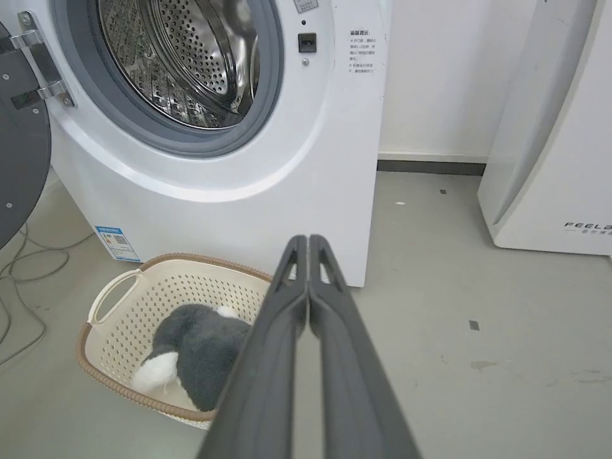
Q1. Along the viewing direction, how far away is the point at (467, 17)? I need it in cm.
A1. I'd say 72 centimetres.

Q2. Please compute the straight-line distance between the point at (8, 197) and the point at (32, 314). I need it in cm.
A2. They're about 37 centimetres apart.

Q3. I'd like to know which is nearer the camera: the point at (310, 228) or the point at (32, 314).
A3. Closer: the point at (310, 228)

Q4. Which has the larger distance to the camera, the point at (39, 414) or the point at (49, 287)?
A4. The farther one is the point at (49, 287).

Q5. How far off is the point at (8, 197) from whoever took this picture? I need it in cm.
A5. Its depth is about 46 centimetres.

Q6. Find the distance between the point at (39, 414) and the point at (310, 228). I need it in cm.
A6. I get 57 centimetres.

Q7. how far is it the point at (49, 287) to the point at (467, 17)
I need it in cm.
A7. My estimate is 119 centimetres.

